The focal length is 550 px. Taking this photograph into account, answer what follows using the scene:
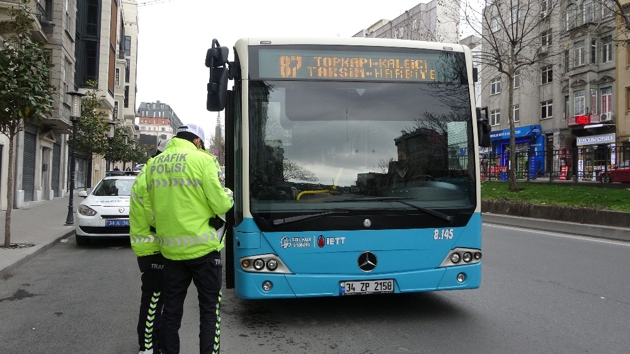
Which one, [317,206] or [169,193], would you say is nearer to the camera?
[169,193]

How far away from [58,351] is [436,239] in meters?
3.44

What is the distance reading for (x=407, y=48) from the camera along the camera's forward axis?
553 cm

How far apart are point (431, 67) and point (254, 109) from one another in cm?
183

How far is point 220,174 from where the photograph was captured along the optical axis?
3.57 metres

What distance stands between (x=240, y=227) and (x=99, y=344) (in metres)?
1.55

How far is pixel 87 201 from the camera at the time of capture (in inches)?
457

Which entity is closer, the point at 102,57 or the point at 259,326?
the point at 259,326

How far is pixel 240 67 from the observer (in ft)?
17.1

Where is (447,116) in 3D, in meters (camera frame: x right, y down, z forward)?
(1.31, -0.59, 5.42)

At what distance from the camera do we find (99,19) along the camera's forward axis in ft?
119

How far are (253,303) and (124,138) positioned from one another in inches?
1401

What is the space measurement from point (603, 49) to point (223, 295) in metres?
36.7

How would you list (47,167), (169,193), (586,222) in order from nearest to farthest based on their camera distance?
(169,193), (586,222), (47,167)

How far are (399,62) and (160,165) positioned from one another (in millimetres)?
2866

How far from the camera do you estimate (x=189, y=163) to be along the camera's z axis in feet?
11.3

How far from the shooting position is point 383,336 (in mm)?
4820

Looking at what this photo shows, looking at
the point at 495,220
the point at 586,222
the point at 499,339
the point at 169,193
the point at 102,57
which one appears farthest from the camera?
the point at 102,57

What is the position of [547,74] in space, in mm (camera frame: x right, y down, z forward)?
(17512, -7701, 41281)

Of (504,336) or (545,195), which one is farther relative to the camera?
(545,195)

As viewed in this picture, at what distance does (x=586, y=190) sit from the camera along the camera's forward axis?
1698 centimetres

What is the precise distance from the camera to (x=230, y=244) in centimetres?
552

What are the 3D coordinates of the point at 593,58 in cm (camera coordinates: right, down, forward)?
(1861, -795, 3672)
